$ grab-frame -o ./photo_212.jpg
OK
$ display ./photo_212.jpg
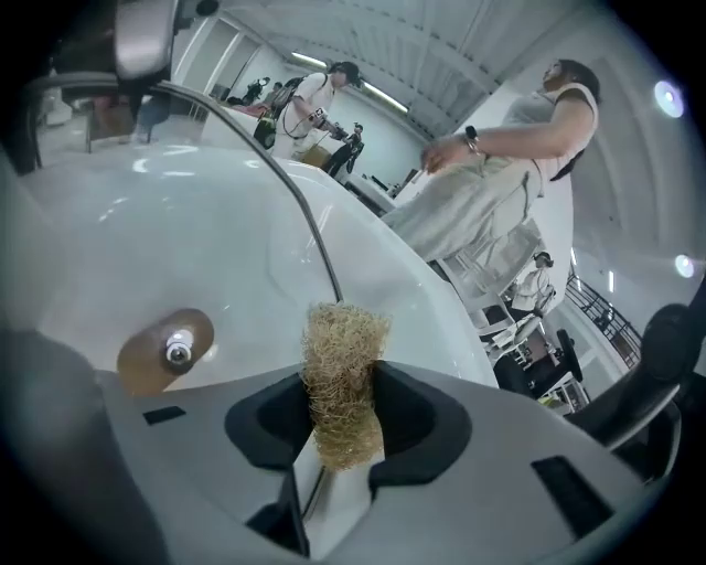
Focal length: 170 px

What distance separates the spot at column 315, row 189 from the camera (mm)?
The depth of the spot at column 315, row 189 is 228 mm.
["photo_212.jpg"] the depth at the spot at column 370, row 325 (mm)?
From where the picture was taken, the spot at column 370, row 325 is about 102 mm away.
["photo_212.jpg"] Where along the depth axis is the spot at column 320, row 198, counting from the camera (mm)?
Looking through the camera, the spot at column 320, row 198 is about 230 mm away.
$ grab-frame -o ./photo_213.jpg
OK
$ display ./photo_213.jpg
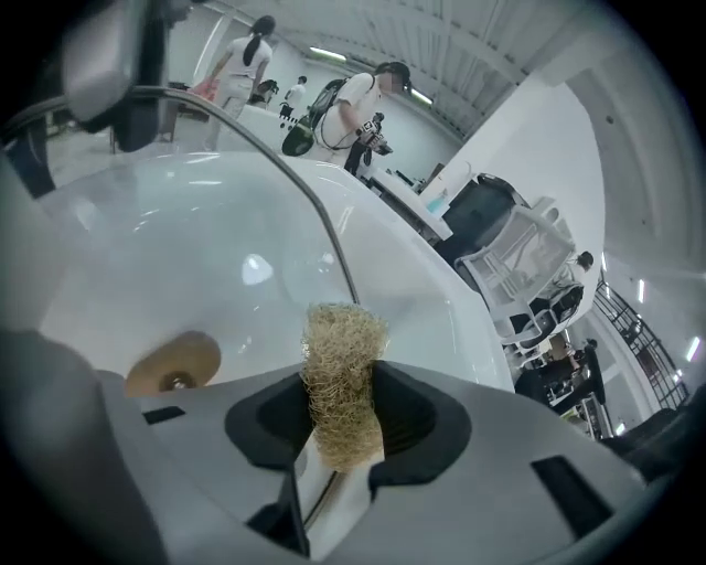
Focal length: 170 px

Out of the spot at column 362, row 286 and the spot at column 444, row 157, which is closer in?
Measured from the camera, the closer of the spot at column 362, row 286 and the spot at column 444, row 157 is the spot at column 362, row 286.
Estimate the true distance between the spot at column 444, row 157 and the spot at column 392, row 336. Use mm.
Measured in 3D, the distance from the spot at column 444, row 157 to the spot at column 392, row 336 is 5008 mm.
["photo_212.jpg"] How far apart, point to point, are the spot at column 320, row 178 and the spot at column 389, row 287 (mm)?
The 3D distance between the spot at column 320, row 178 and the spot at column 389, row 287 comes to 222 mm.
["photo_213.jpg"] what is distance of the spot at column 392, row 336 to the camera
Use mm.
In camera coordinates, the spot at column 392, row 336 has a depth of 226 mm.
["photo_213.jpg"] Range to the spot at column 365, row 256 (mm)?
From where the picture was taken, the spot at column 365, row 256 is about 234 mm away.
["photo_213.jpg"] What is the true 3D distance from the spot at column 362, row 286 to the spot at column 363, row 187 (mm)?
distance from the spot at column 362, row 286 to the spot at column 363, row 187 is roughly 182 mm
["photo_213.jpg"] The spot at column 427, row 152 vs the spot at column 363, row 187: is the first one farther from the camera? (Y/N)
Y
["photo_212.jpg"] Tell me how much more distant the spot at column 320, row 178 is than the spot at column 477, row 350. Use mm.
Subtracting the depth of the spot at column 477, row 350 from that of the spot at column 320, row 178 gives 76 mm.
